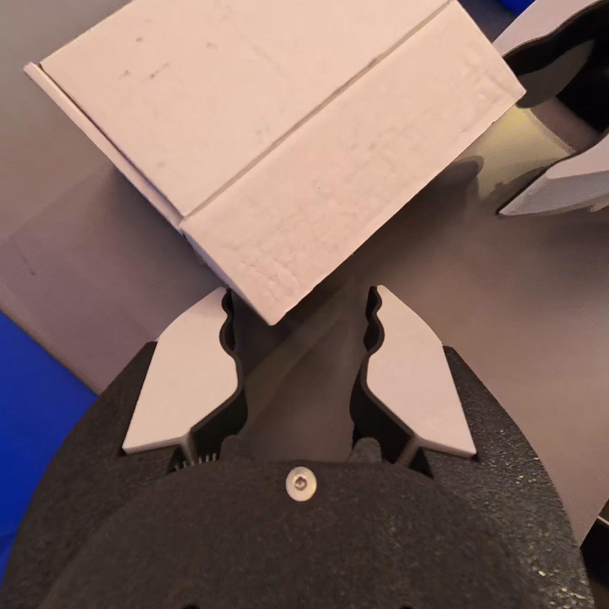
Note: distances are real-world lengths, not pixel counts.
**Question:** Report the point-to-point distance between the point at (x=330, y=191) and the point at (x=357, y=295). Tell me briefly.
**Answer:** Straight line: 7.1 centimetres.

**Question:** closer one? the point at (x=607, y=42) / the point at (x=24, y=111)
Tell me briefly.
**Answer:** The nearer one is the point at (x=607, y=42).

**Question:** Which is closer to the camera if you compare the point at (x=356, y=53) and the point at (x=357, y=295)? Tell me briefly.
**Answer:** The point at (x=356, y=53) is in front.

**Question:** What's the distance to the point at (x=350, y=431) from the camera position? Tell me briefly.
**Answer:** It's 14.4 centimetres away.

**Question:** Report the depth value at the point at (x=27, y=497). Tell me briefly.
**Answer:** I'd say 8.1 centimetres.

**Question:** Estimate the real-world distance between the point at (x=350, y=431) and the point at (x=24, y=111). Tell me briefly.
**Answer:** Roughly 28.4 centimetres in a straight line.

**Question:** Estimate how far from the lens the point at (x=330, y=191) is. Tell me briefly.
**Answer:** 10.0 centimetres from the camera.

